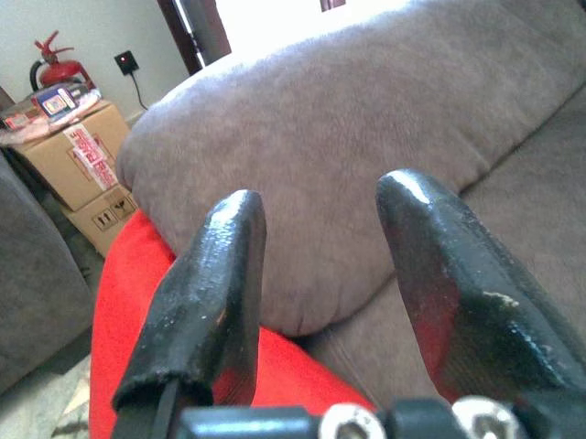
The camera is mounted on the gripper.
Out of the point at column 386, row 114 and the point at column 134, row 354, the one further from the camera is the point at column 386, row 114.
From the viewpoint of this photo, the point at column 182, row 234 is 0.286 m away.
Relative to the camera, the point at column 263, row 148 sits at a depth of 0.285 m.
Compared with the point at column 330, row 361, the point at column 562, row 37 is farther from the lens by 0.135 m.
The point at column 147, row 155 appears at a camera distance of 0.308 m.
